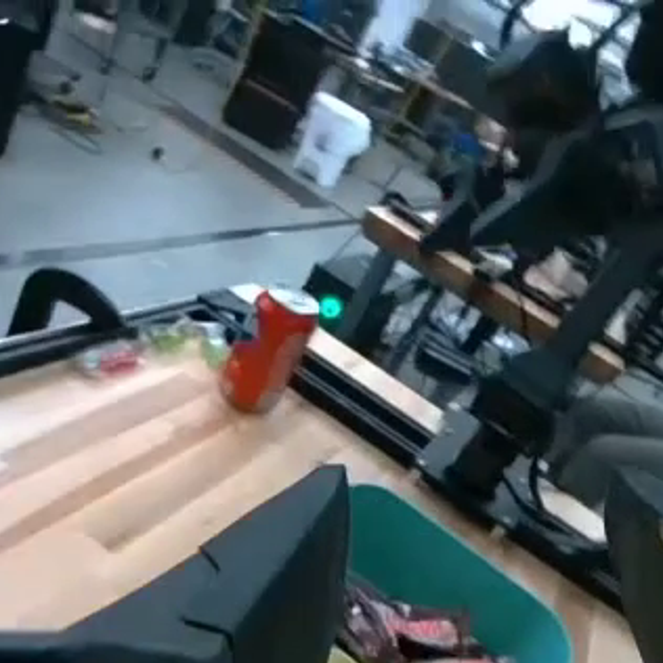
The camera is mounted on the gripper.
Question: Check whether the red can seen at (259,368) measures more than 24 millimetres from side to side.
Answer: yes

Question: Work out how long the red can seen at (259,368) is. Give it in mm.
Answer: 128

Question: At what distance from the camera does the red can seen at (259,368) appear in mm?
Answer: 662

Question: what's the real distance the teal plastic bin seen at (416,563) to the red can seen at (259,368)
Give it in mm.
Answer: 251

Question: What is the distance between the camera and the teal plastic bin seen at (416,563) in mm?
Answer: 543

